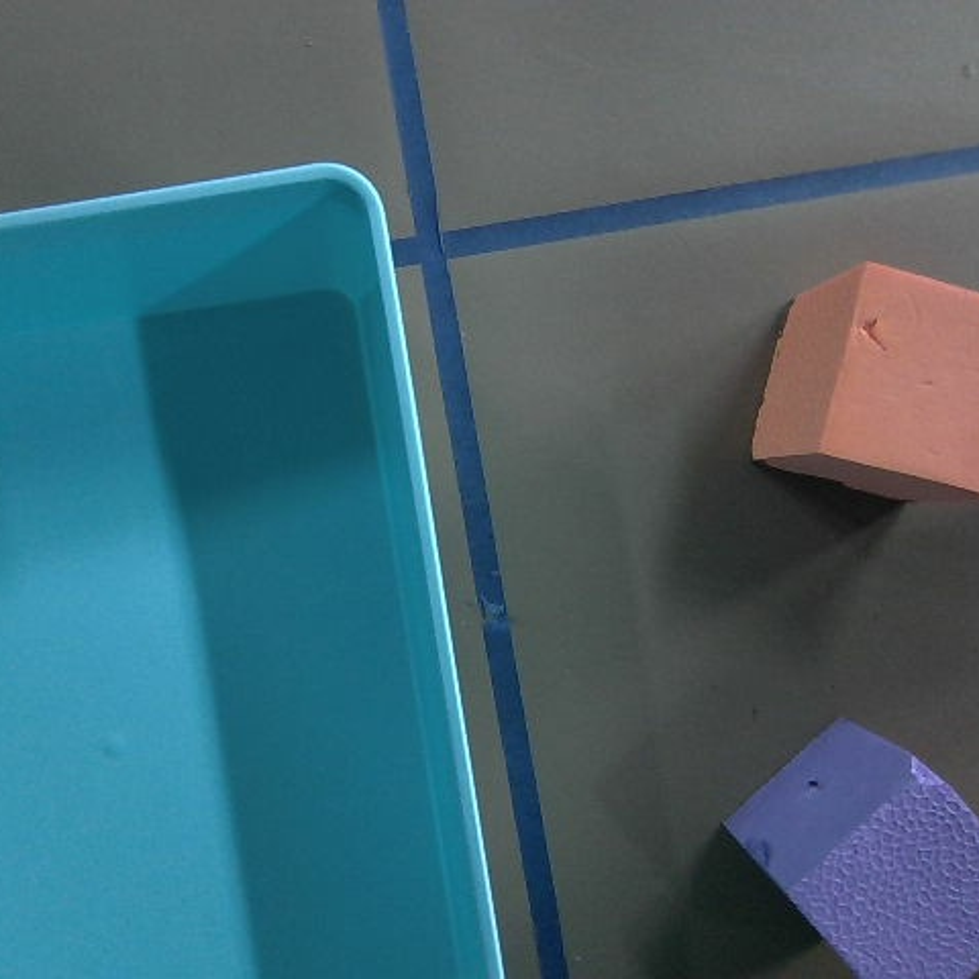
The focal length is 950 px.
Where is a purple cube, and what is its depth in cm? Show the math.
Pixel: (890, 845)
Edges: (815, 929), (961, 799)
Size in the image = √((961 − 815)² + (929 − 799)²) = 195 px
Actual size ≈ 6.2 cm
Depth = focal length × actual size / size in the image = 950 × 6.2 / 195 = 30.2 cm
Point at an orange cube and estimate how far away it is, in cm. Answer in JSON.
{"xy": [904, 380], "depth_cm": 29.8}
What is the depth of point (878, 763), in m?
0.317
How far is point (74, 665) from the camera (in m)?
0.344
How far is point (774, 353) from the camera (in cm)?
35.0
